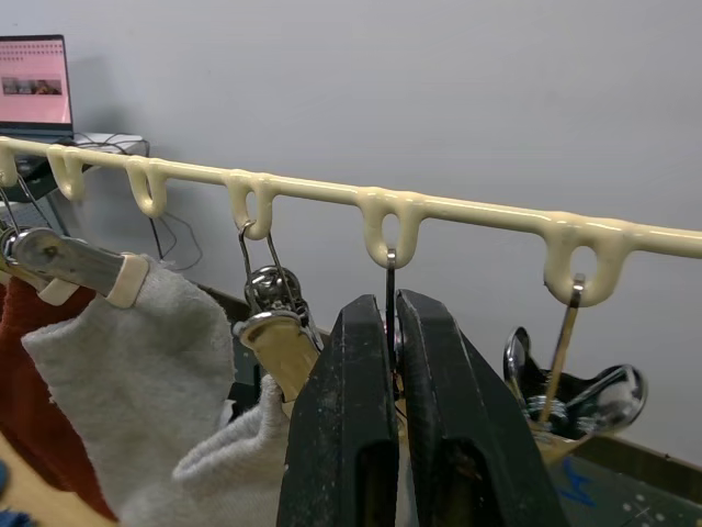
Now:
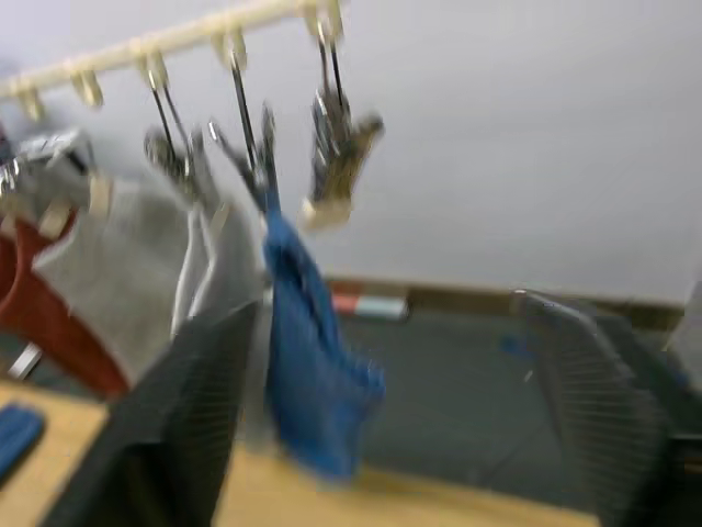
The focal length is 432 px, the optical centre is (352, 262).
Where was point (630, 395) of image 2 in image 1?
on the gripper
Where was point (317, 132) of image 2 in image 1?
moved
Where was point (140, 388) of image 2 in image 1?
on the gripper
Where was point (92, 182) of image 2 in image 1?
moved
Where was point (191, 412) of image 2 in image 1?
on the gripper
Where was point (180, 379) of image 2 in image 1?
on the gripper
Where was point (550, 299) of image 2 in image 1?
on the gripper
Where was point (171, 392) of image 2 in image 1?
on the gripper
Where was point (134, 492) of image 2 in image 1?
on the gripper
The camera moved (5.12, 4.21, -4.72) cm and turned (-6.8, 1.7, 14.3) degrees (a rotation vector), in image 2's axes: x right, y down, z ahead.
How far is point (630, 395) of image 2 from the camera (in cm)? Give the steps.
In image 1: it moves with the camera, so can't triangulate
Depth ≈ 6.8 cm
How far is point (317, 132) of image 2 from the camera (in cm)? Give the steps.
In image 1: it moved, so can't triangulate
Depth ≈ 21.7 cm
